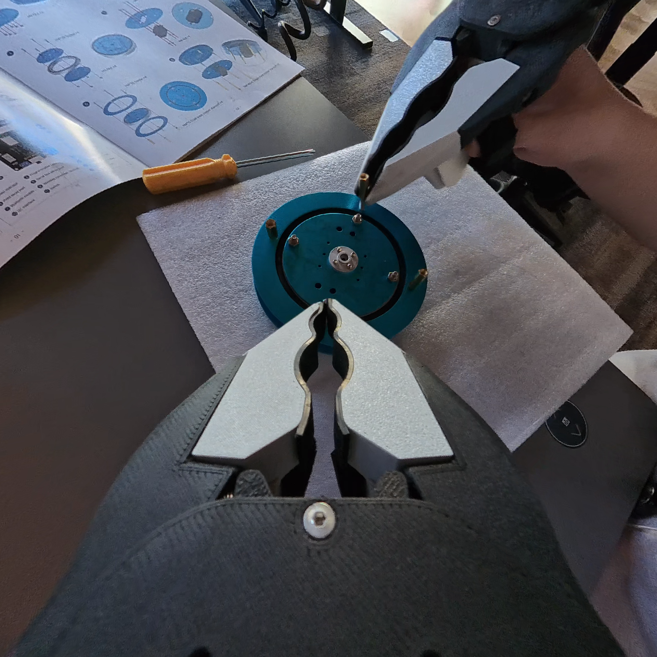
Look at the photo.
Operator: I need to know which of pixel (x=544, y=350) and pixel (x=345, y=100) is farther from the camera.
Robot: My answer is pixel (x=345, y=100).
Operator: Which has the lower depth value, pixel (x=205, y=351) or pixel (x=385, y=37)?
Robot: Pixel (x=205, y=351), it seems.
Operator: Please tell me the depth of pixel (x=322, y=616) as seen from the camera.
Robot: The camera is 4.0 cm from pixel (x=322, y=616).
